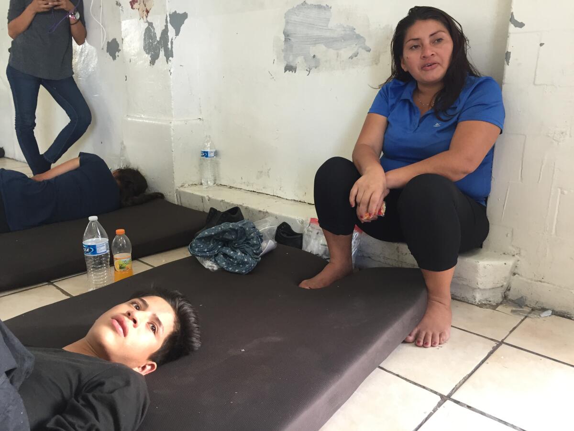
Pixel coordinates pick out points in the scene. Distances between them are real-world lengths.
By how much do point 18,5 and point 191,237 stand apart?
2.00 metres

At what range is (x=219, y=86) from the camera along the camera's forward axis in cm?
288

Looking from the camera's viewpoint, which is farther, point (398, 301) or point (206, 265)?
point (206, 265)

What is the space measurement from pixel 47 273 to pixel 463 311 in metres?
1.69

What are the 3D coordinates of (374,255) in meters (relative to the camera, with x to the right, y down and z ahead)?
(0.38, 0.17, 2.09)

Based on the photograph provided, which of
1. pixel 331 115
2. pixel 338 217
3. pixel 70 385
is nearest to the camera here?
pixel 70 385

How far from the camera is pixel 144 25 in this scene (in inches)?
117

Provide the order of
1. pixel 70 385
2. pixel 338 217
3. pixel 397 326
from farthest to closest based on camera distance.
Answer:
pixel 338 217, pixel 397 326, pixel 70 385

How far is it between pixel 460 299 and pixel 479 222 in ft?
1.08

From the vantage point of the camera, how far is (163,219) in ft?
8.63

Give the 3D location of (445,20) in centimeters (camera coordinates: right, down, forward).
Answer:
(55, -68, 166)

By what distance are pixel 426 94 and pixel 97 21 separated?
8.43 ft

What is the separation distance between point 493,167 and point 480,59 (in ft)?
1.38

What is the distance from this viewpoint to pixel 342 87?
2.29 m

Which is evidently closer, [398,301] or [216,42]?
[398,301]

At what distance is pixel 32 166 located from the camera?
346cm

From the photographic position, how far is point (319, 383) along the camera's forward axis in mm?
1177

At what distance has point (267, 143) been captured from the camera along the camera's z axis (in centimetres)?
271

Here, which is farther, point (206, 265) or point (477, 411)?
point (206, 265)

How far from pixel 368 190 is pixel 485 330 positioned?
63 centimetres

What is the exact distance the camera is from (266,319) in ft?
4.99

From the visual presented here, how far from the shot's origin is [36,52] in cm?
312

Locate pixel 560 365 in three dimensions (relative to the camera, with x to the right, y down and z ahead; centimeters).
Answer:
(82, 45, 144)
